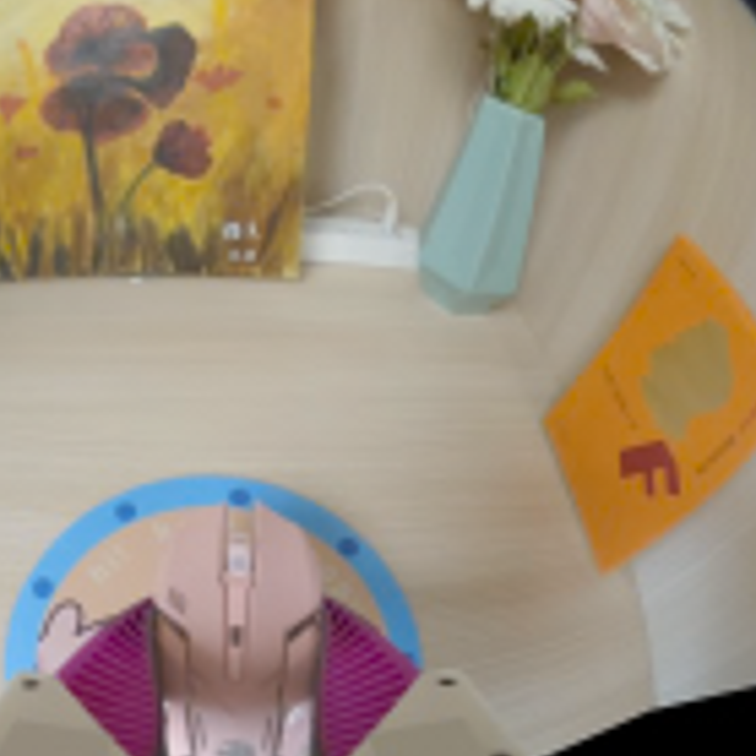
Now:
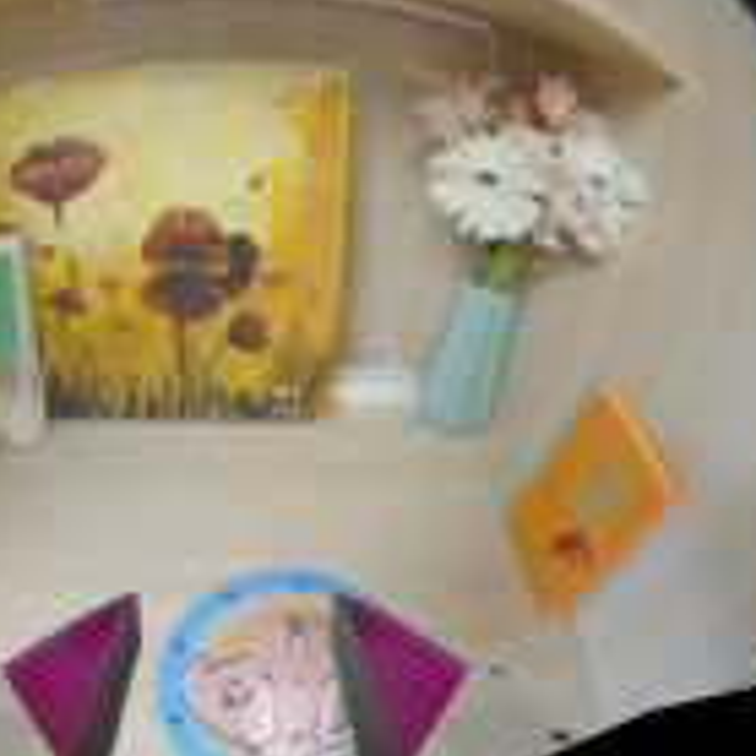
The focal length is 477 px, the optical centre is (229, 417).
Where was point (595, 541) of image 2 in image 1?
[686, 457]
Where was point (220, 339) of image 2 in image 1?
[145, 160]
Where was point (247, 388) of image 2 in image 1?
[184, 227]
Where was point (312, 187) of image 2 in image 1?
out of view
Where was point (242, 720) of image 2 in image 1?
hidden
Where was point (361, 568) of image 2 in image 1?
[338, 478]
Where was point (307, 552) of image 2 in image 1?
[255, 449]
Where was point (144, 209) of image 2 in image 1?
[52, 13]
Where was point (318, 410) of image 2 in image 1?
[283, 260]
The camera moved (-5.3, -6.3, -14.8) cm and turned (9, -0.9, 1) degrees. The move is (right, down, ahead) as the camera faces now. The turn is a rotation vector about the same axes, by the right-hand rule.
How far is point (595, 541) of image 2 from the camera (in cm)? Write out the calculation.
In image 1: (686, 457)
Lens distortion: too large to triangulate
Depth by eye ≈ 30.9 cm
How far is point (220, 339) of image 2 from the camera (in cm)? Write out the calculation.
In image 1: (145, 160)
Lens distortion: too large to triangulate
Depth by eye ≈ 50.6 cm
